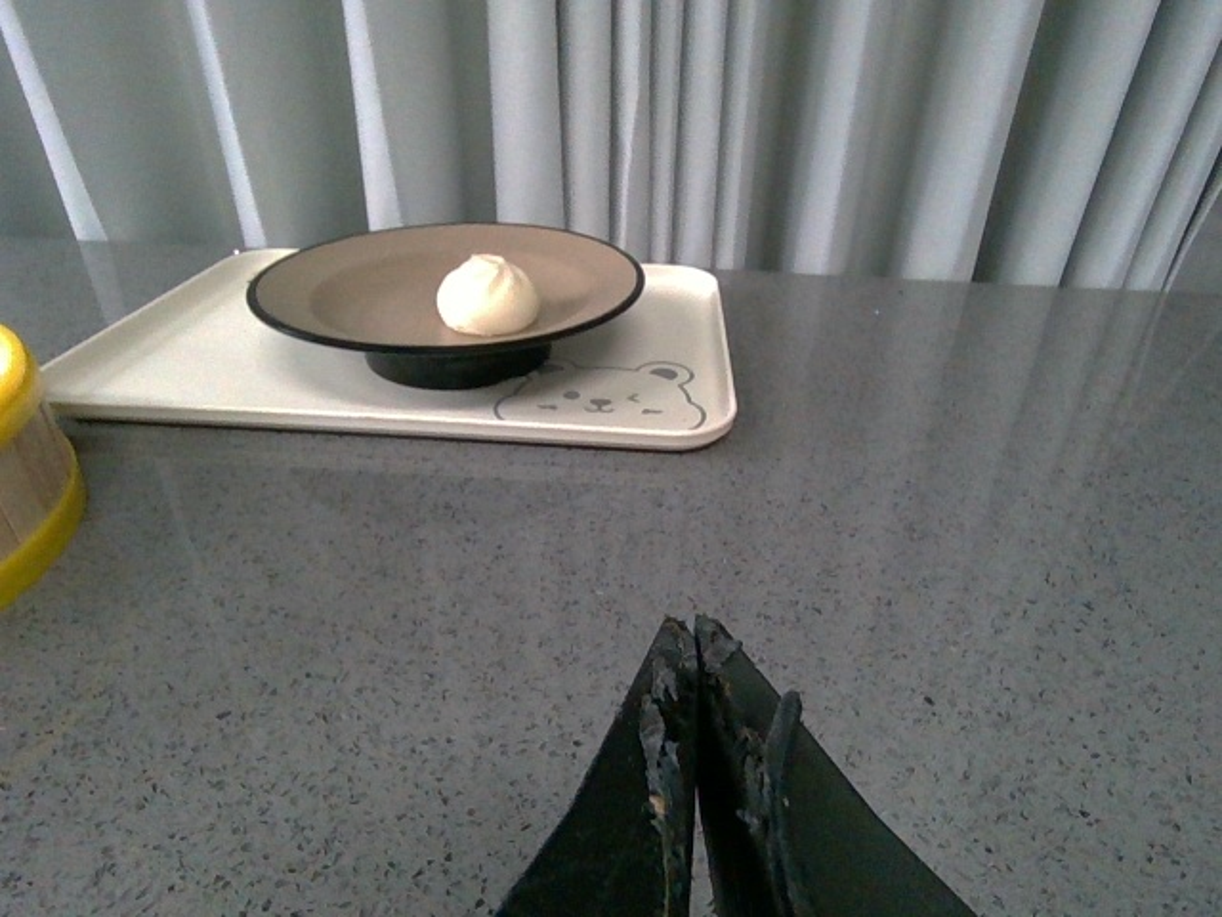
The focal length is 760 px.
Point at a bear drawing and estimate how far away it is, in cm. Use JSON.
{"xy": [604, 398], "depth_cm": 42.6}
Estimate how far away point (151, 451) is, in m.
0.374
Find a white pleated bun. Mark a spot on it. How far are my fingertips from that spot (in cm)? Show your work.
Where the fingertips would meet: pixel (671, 638), depth: about 10.0 cm
White pleated bun: pixel (487, 295), depth: about 42.6 cm
Ahead = object depth - fingertip depth = 42.6 - 10.0 = 32.6 cm
Right of the fingertips: about -7.7 cm
Down from the fingertips: about -11.9 cm
Straight-line distance = sqrt(ahead^2 + right^2 + down^2) = sqrt(32.6^2 + (-7.7)^2 + (-11.9)^2) = 35.5 cm
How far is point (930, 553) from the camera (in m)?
0.317
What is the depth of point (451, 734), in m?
0.232
